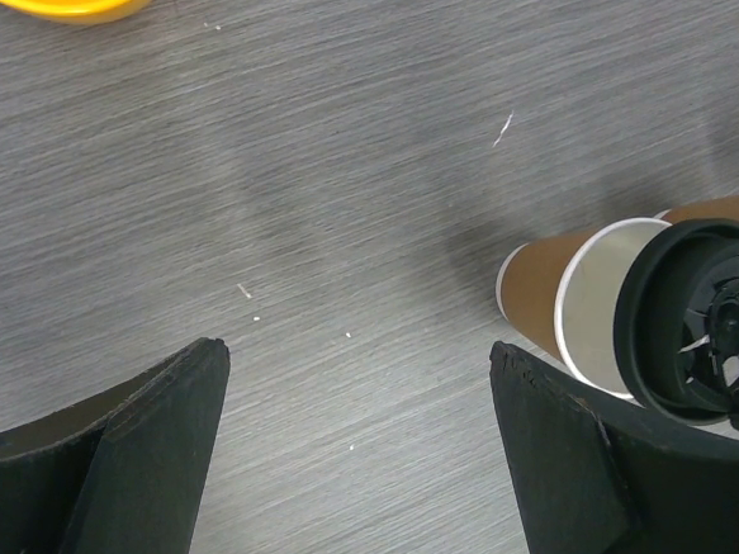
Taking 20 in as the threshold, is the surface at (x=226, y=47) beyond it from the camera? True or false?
false

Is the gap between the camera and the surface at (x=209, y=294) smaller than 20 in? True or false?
true

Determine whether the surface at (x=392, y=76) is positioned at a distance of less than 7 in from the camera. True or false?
false

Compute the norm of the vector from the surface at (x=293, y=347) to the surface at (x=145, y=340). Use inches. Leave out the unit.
3.3

